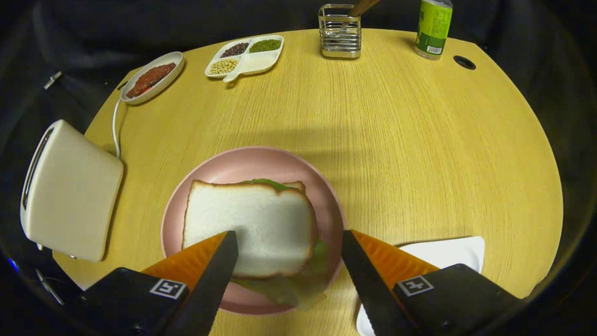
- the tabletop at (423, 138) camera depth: 23.6 cm
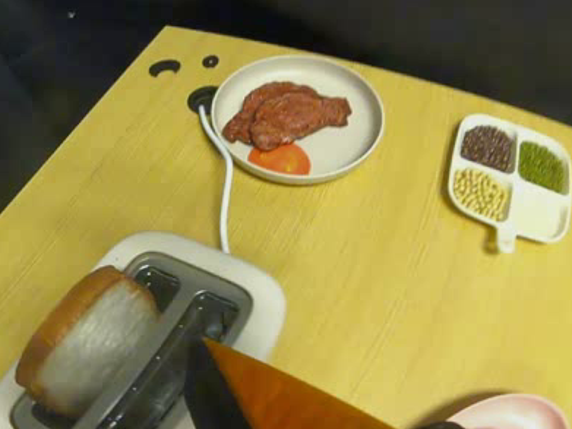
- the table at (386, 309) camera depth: 45.0 cm
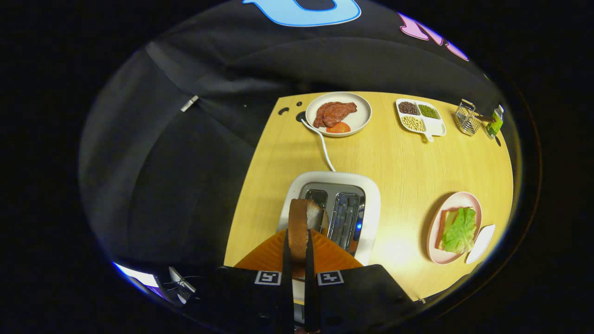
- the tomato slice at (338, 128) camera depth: 42.5 cm
